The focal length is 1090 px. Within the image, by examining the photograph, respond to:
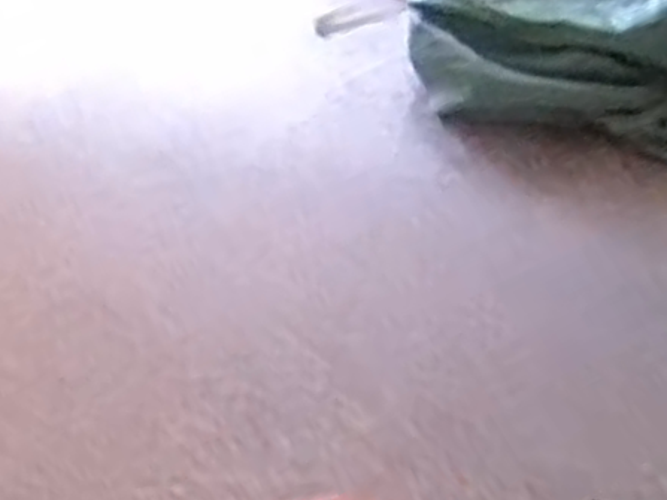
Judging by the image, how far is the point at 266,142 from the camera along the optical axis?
1555 mm

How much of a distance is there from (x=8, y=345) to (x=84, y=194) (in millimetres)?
258

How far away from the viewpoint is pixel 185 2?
2.141 m

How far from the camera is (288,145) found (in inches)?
61.39

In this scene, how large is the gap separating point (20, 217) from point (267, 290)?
1.206 feet

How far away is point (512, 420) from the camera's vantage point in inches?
46.81

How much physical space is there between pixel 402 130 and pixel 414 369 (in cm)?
42.4

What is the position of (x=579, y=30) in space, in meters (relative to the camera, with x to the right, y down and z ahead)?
(0.350, -0.312, 1.528)

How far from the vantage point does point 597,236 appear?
1.423 m

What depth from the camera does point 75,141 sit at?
157.1 centimetres

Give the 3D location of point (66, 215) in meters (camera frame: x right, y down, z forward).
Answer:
(-0.365, -0.048, 1.499)

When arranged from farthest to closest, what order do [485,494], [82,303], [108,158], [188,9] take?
1. [188,9]
2. [108,158]
3. [82,303]
4. [485,494]

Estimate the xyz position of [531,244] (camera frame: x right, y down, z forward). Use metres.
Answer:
(0.253, -0.009, 1.394)

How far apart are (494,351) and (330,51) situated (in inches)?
26.07

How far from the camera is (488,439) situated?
1184mm

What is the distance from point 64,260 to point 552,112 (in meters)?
0.680

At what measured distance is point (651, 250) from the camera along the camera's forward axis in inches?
55.93

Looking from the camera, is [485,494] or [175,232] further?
[175,232]

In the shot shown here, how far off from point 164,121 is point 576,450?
2.496ft

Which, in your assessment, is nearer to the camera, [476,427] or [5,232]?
[476,427]

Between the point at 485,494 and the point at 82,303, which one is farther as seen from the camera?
the point at 82,303

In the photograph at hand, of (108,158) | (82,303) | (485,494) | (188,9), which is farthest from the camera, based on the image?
(188,9)

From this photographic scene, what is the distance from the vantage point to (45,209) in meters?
1.509
